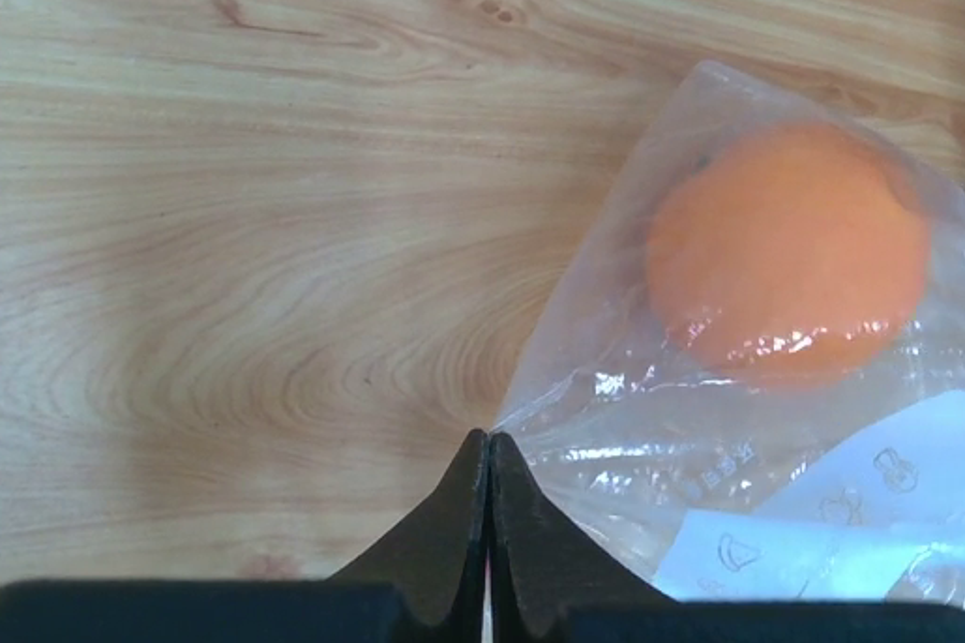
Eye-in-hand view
> Relative to my fingertips, how far to the side is the orange toy fruit? Give it in cm. Return JSON. Count right as positive.
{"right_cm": 7.8}
> How far does the orange toy fruit lie from the point of view of this shot? Give it in cm. Return JSON.
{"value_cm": 19.2}
